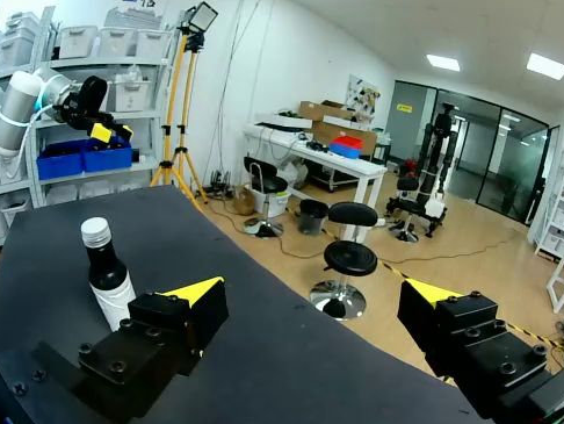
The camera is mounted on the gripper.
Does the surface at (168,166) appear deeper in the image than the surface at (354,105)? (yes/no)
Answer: No.
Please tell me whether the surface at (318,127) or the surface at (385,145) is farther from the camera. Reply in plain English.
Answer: The surface at (385,145), by depth.
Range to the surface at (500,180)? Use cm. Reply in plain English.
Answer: 348 cm.
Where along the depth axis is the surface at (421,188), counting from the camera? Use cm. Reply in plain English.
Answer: Looks like 262 cm.
